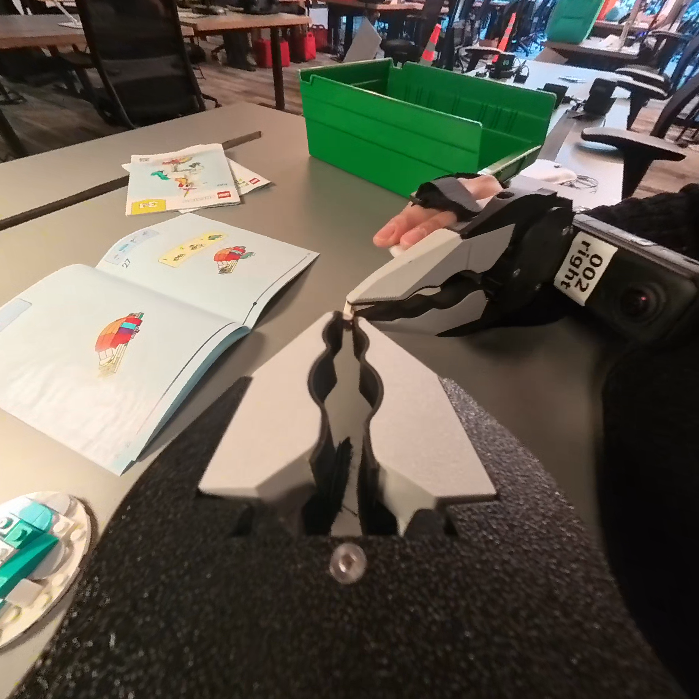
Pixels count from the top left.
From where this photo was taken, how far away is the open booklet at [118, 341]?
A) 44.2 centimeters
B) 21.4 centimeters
B) 21.4 centimeters

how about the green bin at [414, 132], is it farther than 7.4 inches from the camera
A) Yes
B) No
A) Yes

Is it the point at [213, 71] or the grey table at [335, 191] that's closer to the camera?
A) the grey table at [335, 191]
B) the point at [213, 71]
A) the grey table at [335, 191]

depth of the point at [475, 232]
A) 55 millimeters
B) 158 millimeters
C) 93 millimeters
B) 158 millimeters

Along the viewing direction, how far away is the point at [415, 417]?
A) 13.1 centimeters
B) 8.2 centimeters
B) 8.2 centimeters

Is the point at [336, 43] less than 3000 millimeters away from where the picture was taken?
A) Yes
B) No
B) No

